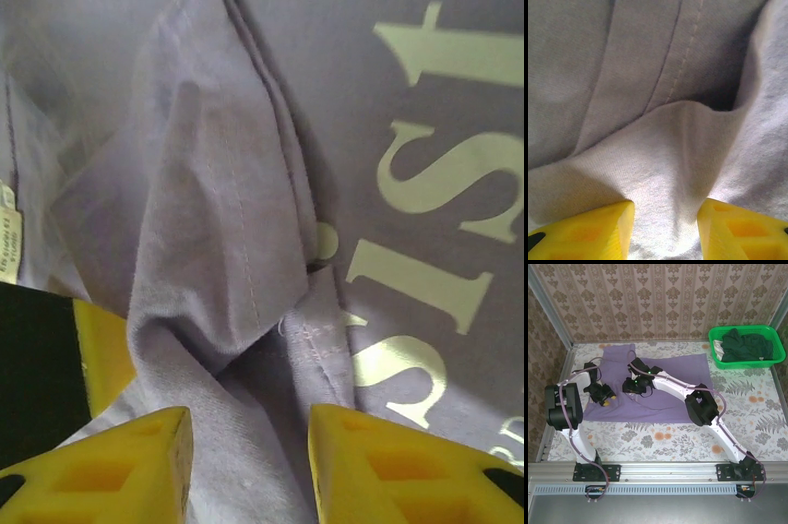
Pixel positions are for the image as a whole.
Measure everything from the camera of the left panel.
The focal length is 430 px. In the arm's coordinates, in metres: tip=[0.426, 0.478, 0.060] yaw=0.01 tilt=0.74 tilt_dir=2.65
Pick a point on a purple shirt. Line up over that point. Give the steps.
Purple shirt: at (210, 196)
Spot straight below the gripper: (329, 374)
Offset right in the image ≈ -0.033 m
Offset up in the image ≈ 0.051 m
Image right, in the arm's axes = (cos(yaw), sin(yaw)) = (cos(0.01), sin(0.01)) = (1.000, 0.010)
Image up, in the arm's axes = (-sin(yaw), cos(yaw)) = (-0.010, 1.000)
Move = offset right × image right + offset up × image up = -0.033 × (1.000, 0.010) + 0.051 × (-0.010, 1.000) = (-0.034, 0.051) m
Target = tip + move = (0.426, 0.478) + (-0.034, 0.051) = (0.392, 0.529) m
Length of the move = √((-0.034)² + 0.051²) = 0.061 m
Already lined up (within 0.02 m)? 0.061 ≥ 0.02, so no
